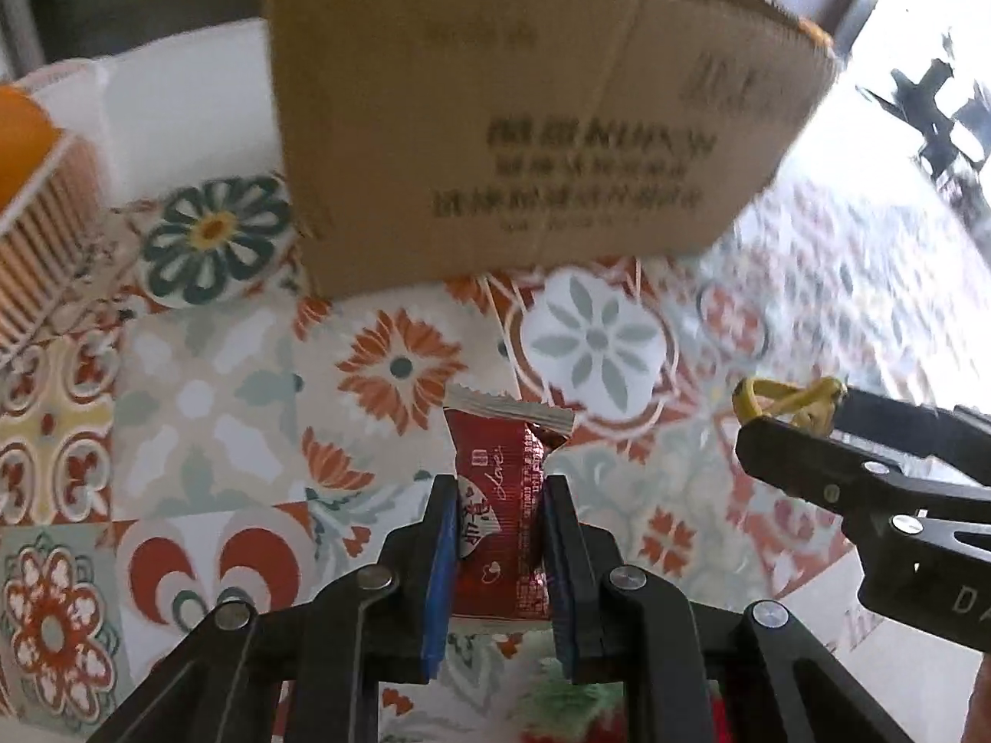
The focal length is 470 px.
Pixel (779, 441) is 8.4 cm above the table.
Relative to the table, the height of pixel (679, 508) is 0.0 cm.
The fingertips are 5.1 cm off the table.
